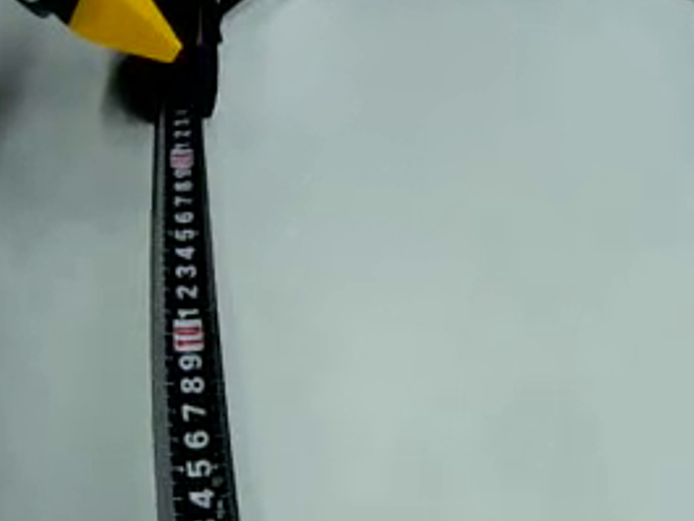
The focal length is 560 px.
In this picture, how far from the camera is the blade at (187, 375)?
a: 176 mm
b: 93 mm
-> a: 176 mm
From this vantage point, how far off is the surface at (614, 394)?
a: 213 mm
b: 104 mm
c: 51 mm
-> a: 213 mm
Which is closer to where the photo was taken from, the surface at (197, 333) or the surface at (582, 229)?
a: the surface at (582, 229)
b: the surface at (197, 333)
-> b: the surface at (197, 333)
